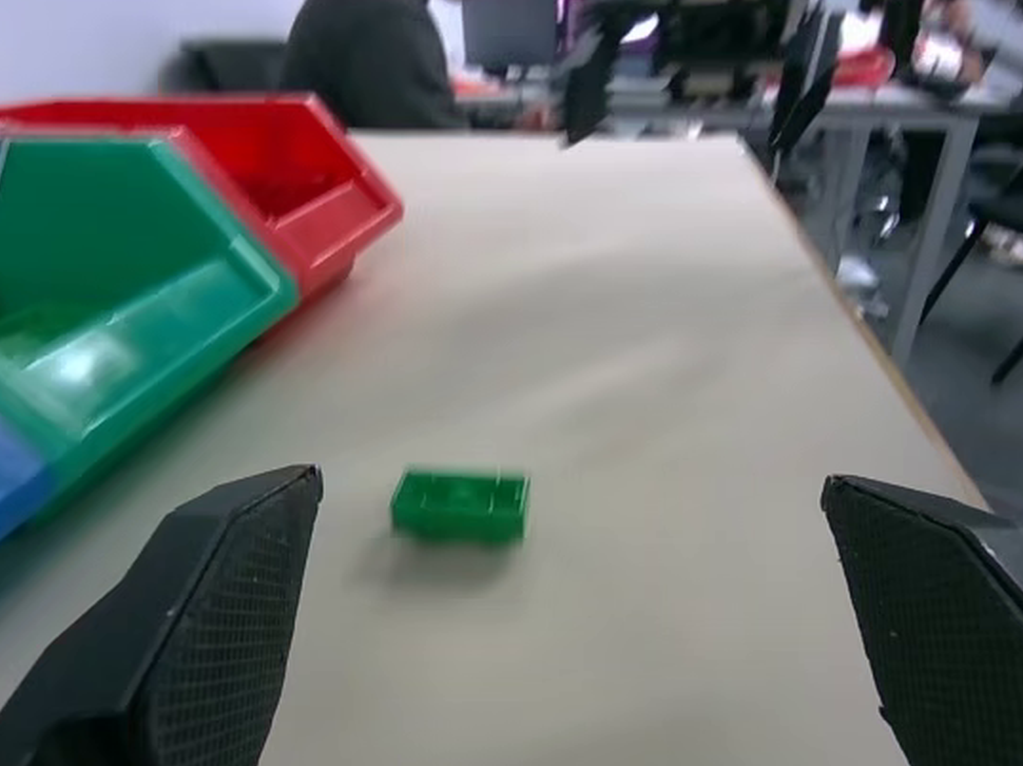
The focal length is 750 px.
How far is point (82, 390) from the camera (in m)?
0.181
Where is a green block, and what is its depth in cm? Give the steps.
Position in the image: (436, 504)
Edges: (392, 502), (525, 510)
Size in the image = √((525 - 392)² + (510 - 502)²) = 133 px
Physical size ≈ 3.3 cm
Distance = focal length × physical size / size in the image = 750 × 3.3 / 133 = 18.6 cm
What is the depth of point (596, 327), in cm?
31.4
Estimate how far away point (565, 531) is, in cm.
19.5
